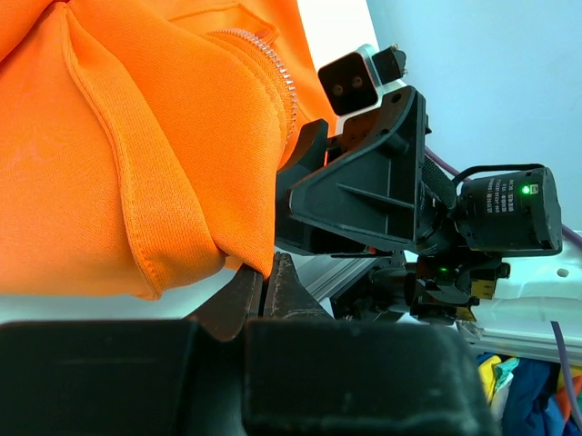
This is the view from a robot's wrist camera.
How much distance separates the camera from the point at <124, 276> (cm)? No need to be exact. Approx. 13cm.
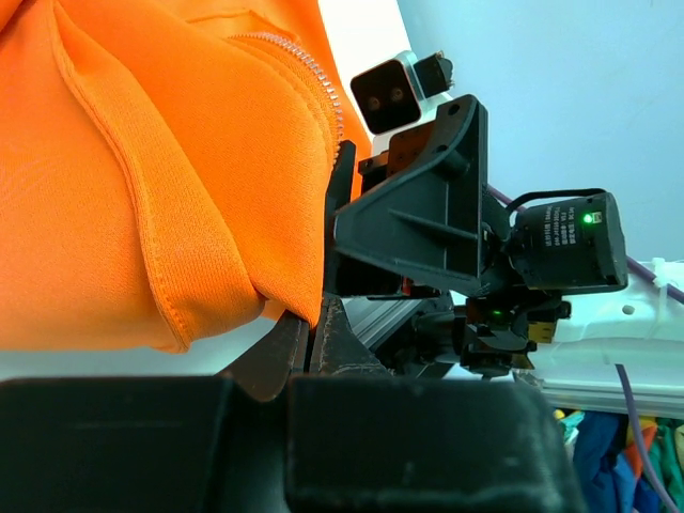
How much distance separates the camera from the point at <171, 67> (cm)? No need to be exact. Approx. 14cm.
